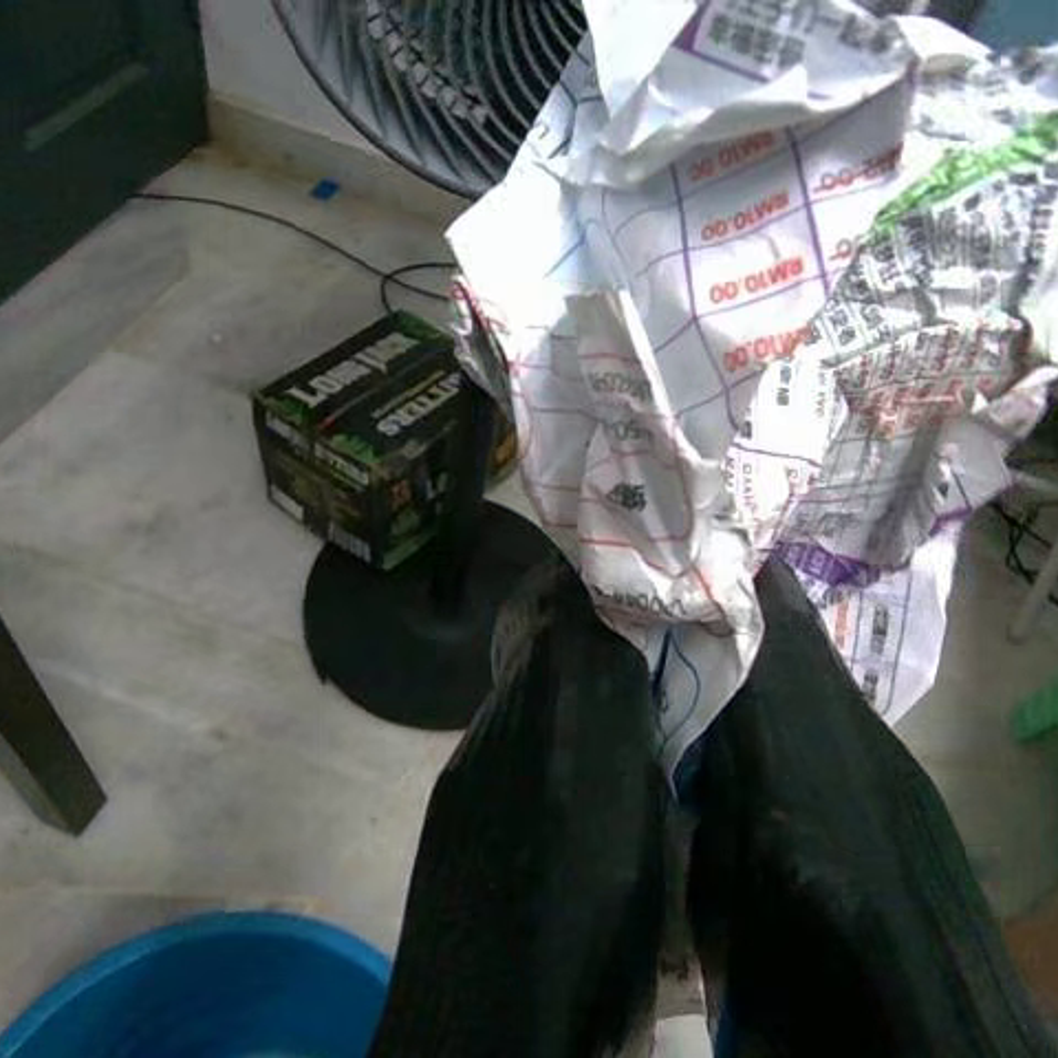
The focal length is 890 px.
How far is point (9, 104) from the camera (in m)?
0.989
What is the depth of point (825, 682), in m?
0.064
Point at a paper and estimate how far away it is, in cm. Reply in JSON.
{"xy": [781, 258], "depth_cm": 6.2}
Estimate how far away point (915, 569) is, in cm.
10.1
